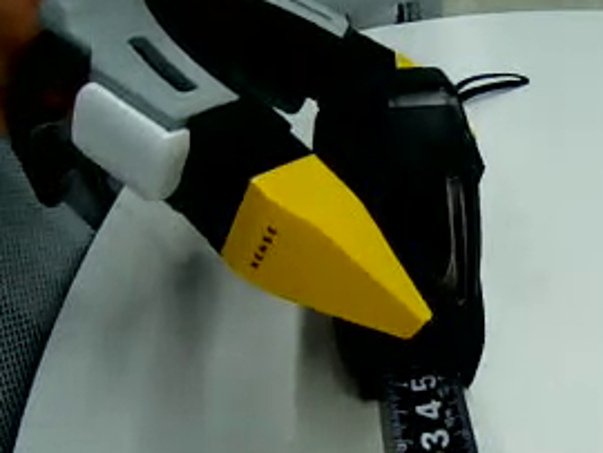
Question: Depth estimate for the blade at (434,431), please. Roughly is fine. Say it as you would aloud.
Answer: twelve centimetres

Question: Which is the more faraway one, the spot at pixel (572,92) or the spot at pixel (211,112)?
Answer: the spot at pixel (572,92)

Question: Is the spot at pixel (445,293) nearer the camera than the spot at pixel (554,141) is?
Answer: yep

